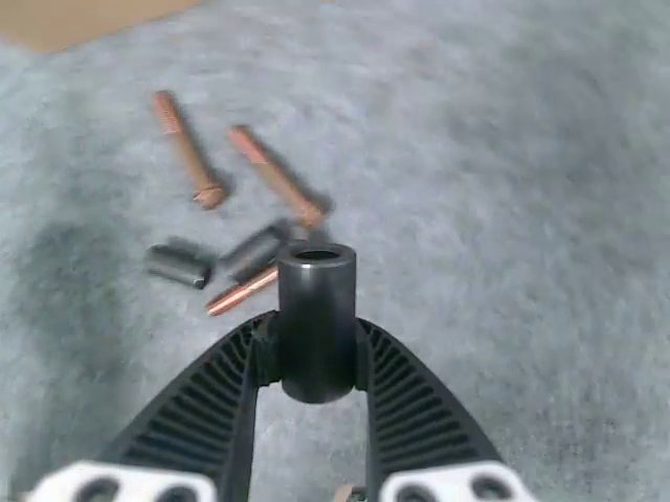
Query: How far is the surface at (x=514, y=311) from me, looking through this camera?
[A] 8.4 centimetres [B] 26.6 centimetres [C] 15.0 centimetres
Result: [B]
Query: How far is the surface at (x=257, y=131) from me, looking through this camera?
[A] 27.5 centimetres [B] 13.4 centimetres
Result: [A]
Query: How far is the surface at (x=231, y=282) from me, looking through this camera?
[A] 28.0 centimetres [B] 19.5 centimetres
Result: [A]
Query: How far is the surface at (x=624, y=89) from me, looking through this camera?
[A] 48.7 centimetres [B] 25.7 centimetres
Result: [B]
